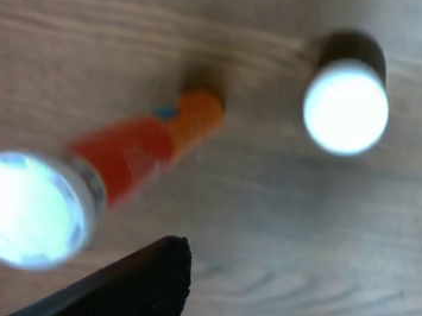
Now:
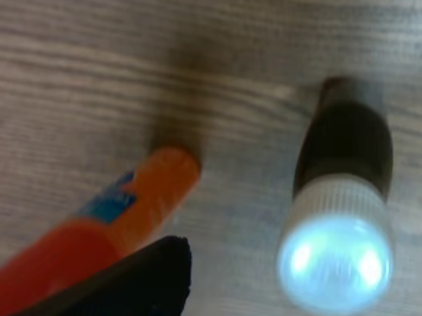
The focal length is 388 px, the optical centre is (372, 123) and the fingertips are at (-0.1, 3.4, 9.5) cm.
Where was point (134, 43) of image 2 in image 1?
[175, 1]
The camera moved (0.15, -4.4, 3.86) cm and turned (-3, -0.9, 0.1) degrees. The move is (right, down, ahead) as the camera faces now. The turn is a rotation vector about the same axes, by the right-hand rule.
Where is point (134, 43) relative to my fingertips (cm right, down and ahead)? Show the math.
In image 1: (175, 1)
Lens distortion: small
Corrected for the turn = (175, 1) rotated by (3, 0.9, -0.1) degrees = (179, -20)
Parallax in y = -20 - 43 = -63 px
Pixels from centre = -20 - 123 = -143 px
Depth = (focal length * move down - pixels from centre * move ahead) / parallax = (388 * (-4.4) - (-143) * 3.86) / (-63) = (-1707.2 - (-551.98)) / (-63) = -1155.22 / (-63) = 18.3 cm
Right of the camera ~ -11.3 cm
Down from the camera ~ -3.9 cm
From the fingertips = (right, down, depth) - fingertips = (-11.3, -3.9, 18.3) - (-0.1, 3.4, 9.5) = (-11.2, -7.3, 8.8) cm
Would closing now pinch that exact spot? no
